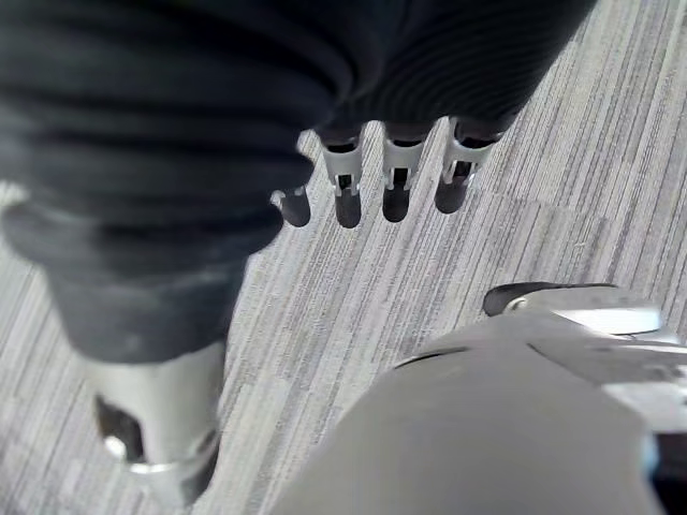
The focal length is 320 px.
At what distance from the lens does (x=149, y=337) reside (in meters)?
0.061

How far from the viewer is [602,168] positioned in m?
0.536

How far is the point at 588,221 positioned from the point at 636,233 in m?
0.071

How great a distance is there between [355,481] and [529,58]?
133 millimetres

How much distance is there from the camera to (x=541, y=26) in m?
0.063

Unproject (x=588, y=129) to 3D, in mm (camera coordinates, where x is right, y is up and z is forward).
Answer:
(432, 240, 548)

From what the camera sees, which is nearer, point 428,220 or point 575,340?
point 575,340

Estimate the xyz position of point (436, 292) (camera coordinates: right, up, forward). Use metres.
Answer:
(0.175, -0.038, 0.560)

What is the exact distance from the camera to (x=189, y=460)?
0.263ft

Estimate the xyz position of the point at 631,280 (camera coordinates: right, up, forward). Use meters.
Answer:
(0.466, -0.016, 0.506)

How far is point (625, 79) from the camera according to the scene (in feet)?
1.783

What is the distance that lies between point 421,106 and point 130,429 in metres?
0.101

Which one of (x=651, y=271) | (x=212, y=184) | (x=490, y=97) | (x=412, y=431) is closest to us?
(x=212, y=184)

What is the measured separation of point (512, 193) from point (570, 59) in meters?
0.266

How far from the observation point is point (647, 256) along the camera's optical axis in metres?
0.506

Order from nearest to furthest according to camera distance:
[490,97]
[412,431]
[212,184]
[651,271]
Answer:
[212,184] < [490,97] < [412,431] < [651,271]

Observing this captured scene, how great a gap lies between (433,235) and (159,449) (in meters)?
0.555

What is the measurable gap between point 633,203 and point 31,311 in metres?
1.214

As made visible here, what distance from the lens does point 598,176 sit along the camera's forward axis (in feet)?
1.756

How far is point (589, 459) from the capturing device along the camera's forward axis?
0.295ft

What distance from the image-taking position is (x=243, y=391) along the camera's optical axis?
611 millimetres

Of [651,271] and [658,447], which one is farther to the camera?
[651,271]

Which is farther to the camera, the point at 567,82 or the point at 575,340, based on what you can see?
the point at 567,82
